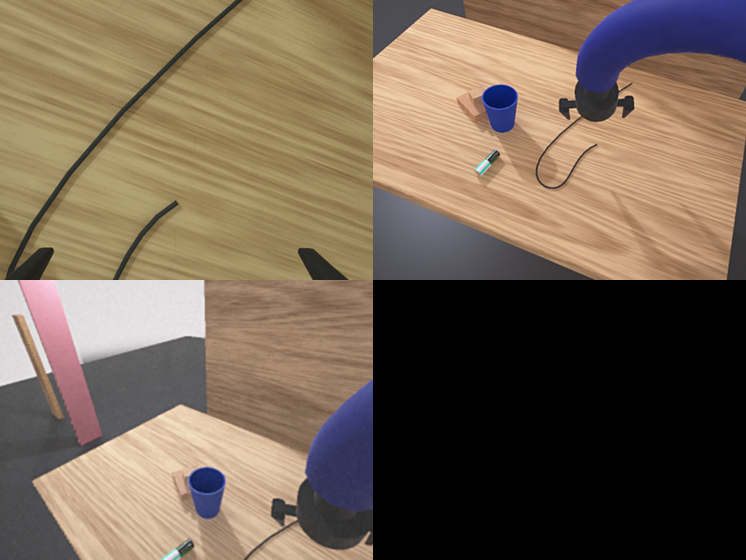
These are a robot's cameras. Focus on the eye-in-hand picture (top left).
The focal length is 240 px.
[request] Tell me if point (327,153) is nearer to the camera than 40 cm.
[reply] yep
[request] From where this photo was taken, how far away is point (7,148)? No need to be exact.
[reply] 18 cm
[request] Does point (146,17) lie beyond 40 cm of the camera?
[reply] nope
[request] What depth does the camera see point (147,27) at? No need to be exact.
[reply] 20 cm
[request] Does the gap between the lens and point (169,6) exceed 11 cm?
[reply] yep
[request] depth of point (276,88)
No need to be exact.
[reply] 22 cm
